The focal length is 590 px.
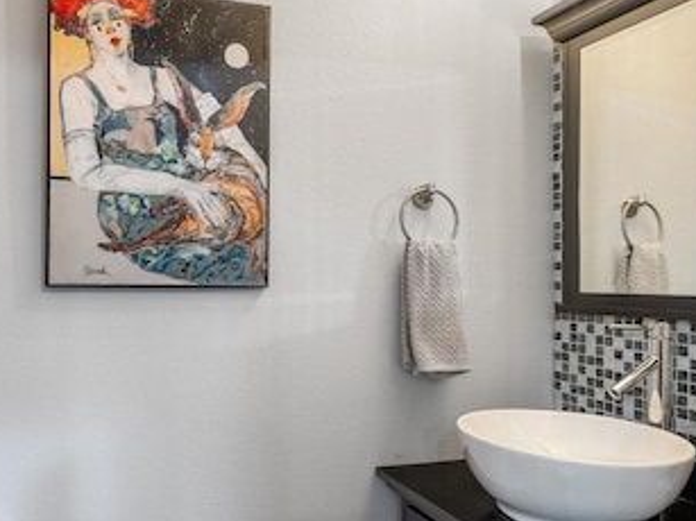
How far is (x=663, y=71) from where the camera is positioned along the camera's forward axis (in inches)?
55.3

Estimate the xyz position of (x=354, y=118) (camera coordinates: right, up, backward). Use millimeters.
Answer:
(2, 337, -1442)

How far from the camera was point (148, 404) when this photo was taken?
4.01ft

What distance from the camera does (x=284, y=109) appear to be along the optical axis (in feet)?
4.48

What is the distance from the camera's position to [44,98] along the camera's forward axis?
115 cm

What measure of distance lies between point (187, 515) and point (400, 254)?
0.79 m

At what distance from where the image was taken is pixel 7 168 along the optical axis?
1120 mm

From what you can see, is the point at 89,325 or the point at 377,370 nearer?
the point at 89,325

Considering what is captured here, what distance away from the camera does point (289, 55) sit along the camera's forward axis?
1.38 meters

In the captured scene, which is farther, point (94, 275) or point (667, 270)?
point (667, 270)

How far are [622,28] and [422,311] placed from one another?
78 cm

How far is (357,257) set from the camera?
1437mm

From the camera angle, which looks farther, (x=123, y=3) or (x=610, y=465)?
(x=123, y=3)

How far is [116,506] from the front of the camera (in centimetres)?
119

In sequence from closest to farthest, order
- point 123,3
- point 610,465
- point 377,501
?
point 610,465, point 123,3, point 377,501

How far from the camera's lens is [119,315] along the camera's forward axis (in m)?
1.20

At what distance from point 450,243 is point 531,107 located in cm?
46

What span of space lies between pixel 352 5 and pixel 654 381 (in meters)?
1.07

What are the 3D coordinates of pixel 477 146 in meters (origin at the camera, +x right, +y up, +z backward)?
(0.31, 0.29, -1.58)

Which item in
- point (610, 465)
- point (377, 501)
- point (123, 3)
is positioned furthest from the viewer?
point (377, 501)

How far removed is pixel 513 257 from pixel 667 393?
478mm

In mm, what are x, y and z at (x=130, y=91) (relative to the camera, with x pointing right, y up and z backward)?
(-468, 356, -1195)

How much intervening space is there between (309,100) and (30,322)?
0.80 metres
